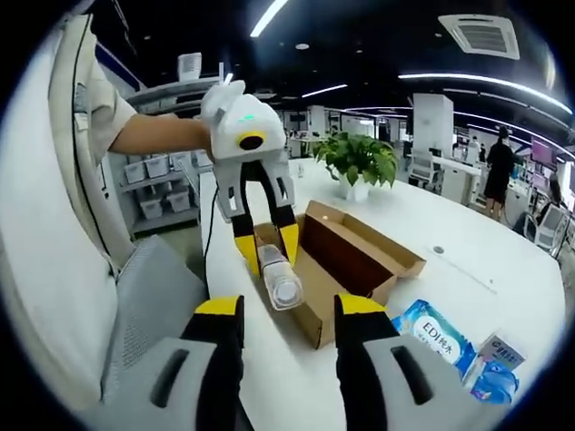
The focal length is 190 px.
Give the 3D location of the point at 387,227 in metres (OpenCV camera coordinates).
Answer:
(0.338, 0.041, 0.586)

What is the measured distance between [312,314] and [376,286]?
0.485 ft

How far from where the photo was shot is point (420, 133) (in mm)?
4085

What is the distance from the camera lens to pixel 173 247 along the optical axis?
1882 millimetres

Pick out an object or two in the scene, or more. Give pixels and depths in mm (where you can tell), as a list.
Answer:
- white table (506, 270)
- open cardboard box (347, 261): 374 mm
- blue wipes pack (433, 332)
- potted plant (358, 166): 696 mm

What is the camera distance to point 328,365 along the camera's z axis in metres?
0.217

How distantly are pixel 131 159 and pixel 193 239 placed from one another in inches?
60.38

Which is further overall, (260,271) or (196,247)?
(196,247)

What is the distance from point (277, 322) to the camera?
301 millimetres

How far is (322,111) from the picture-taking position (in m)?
5.775

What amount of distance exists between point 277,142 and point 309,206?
337 millimetres

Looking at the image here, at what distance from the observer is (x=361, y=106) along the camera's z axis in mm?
5205

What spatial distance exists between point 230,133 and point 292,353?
307 millimetres

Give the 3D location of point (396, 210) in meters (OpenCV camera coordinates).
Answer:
(0.449, -0.017, 0.697)

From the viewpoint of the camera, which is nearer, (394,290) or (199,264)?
(394,290)

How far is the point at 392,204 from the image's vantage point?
0.762 metres

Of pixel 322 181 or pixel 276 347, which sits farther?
pixel 322 181

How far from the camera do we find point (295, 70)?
3.688 m
